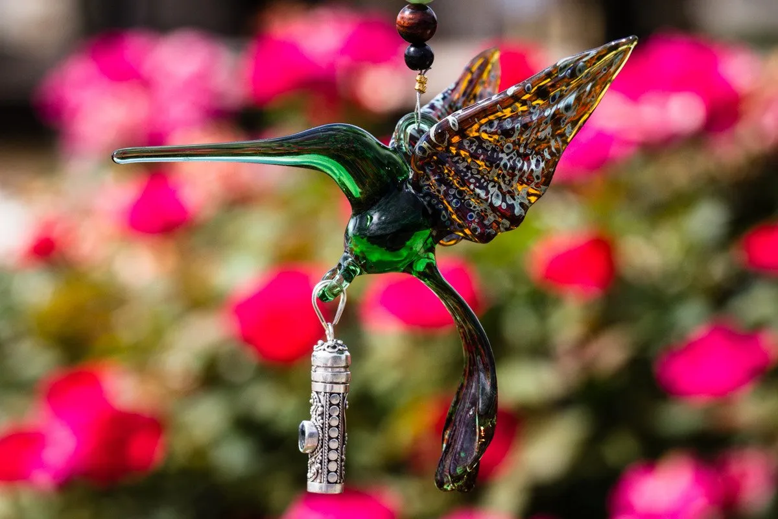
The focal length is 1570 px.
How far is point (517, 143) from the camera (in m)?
0.357
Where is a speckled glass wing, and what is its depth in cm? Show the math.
Location: (510, 144)
Edge pixels: (437, 209), (633, 36)
Size in pixels = √((633 − 437)² + (209 − 36)²) = 261 px
Physical size ≈ 6.0 cm
Distance from the camera = focal length × physical size / size in pixels = 1570 × 6.0 / 261 = 36.1 cm
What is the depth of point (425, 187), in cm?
36.9
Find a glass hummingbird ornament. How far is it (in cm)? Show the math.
Location: (440, 196)
Edge pixels: (436, 484), (498, 63)
Size in pixels = √((498 − 436)² + (484 − 63)²) = 426 px
Physical size ≈ 9.8 cm
Distance from the camera = focal length × physical size / size in pixels = 1570 × 9.8 / 426 = 36.1 cm
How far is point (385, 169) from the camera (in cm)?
36.9
